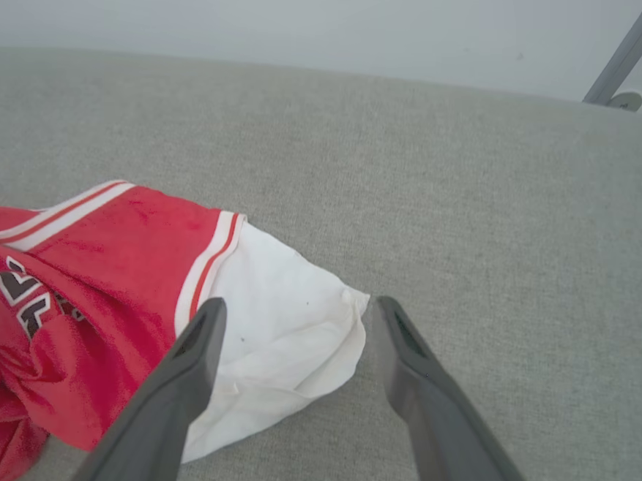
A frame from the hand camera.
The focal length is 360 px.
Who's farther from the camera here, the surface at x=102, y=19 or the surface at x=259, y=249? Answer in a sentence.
The surface at x=102, y=19 is the more distant one.
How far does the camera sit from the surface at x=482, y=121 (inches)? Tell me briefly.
Estimated at 13.0 in.
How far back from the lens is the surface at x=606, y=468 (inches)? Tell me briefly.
Estimated at 7.4 in.
